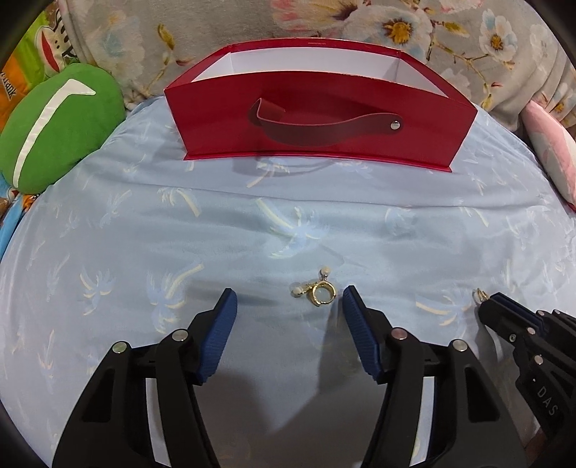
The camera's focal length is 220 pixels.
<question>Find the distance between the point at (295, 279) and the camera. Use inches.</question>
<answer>Around 5.2 in.</answer>
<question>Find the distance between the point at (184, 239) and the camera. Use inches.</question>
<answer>Around 5.9 in.</answer>
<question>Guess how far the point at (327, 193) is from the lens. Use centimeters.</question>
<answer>Around 18.2 cm.</answer>
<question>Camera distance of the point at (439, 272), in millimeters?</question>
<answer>Around 129 mm.</answer>
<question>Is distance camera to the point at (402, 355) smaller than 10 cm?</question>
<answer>Yes.</answer>
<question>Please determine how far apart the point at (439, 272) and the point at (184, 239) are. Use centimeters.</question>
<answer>Around 18.5 cm.</answer>
